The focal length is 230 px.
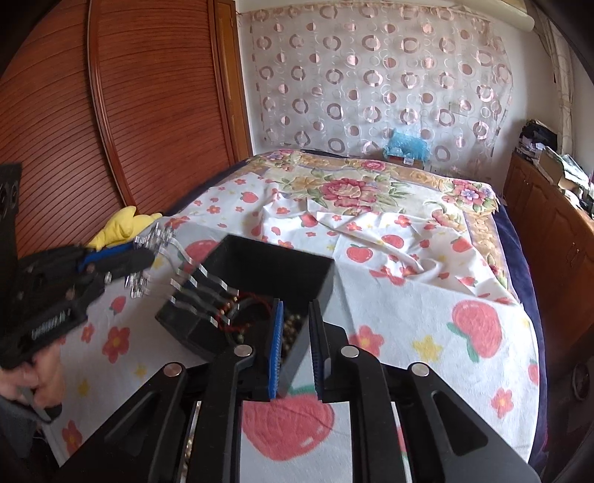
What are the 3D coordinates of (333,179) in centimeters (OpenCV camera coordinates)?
(18.9, -36.0, 111.2)

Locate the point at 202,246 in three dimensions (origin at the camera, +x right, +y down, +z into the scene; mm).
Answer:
(-146, -6, 337)

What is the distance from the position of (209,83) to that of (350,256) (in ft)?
3.66

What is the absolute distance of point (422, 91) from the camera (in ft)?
4.12

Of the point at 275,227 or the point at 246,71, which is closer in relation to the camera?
the point at 275,227

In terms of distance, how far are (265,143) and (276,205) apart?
153.4 centimetres

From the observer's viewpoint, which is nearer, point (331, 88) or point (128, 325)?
point (128, 325)

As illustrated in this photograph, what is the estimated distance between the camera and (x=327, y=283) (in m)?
0.20

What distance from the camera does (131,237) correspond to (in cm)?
53.5

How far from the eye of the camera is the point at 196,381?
0.07 metres

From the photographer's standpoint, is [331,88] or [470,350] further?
[331,88]

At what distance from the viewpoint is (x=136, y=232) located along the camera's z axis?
1.824 feet

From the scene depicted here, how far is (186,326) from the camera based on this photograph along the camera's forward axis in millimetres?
214

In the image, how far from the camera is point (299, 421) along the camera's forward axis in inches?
5.99

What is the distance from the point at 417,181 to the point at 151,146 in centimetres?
127.5

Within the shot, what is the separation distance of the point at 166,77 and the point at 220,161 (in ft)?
1.96

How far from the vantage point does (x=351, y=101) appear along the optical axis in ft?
5.12

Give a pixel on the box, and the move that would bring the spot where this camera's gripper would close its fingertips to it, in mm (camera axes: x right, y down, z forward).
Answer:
[297,271], offset (1, -15, 100)
